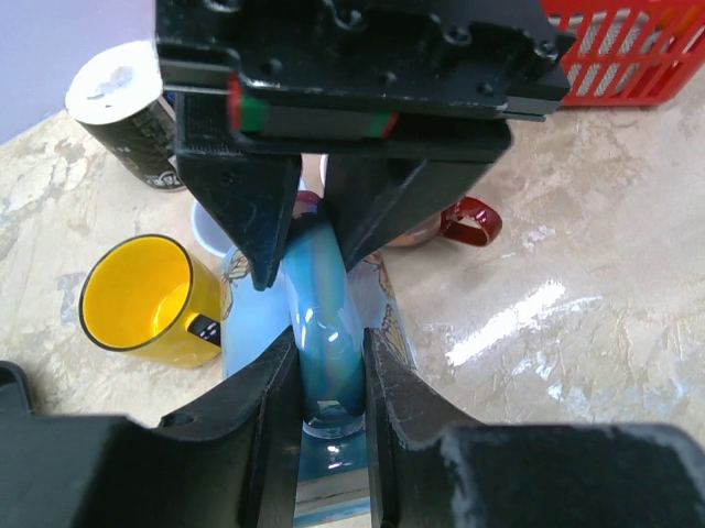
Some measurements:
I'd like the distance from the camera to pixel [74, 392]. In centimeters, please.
37.2 centimeters or so.
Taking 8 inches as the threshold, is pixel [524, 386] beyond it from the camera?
yes
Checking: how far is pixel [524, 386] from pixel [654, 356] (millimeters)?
Approximately 95 millimeters.
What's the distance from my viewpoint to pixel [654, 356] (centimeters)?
30.6 centimeters, roughly.
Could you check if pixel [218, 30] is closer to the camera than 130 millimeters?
yes
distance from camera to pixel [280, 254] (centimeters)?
12.6 centimeters from the camera.
